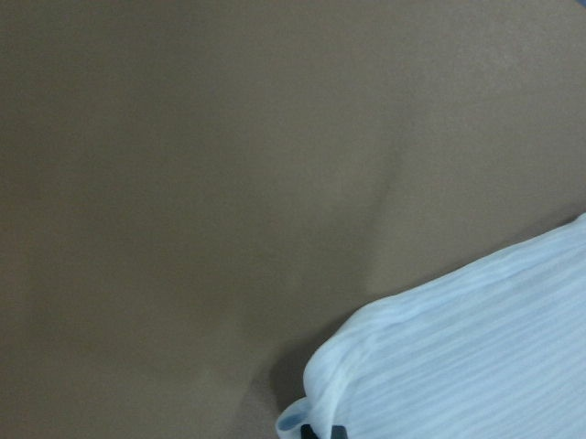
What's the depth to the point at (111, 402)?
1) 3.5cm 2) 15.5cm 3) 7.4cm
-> 2) 15.5cm
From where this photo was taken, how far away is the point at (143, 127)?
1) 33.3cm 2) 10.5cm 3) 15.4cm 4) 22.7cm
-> 3) 15.4cm
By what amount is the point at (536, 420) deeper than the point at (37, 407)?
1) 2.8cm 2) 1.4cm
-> 1) 2.8cm
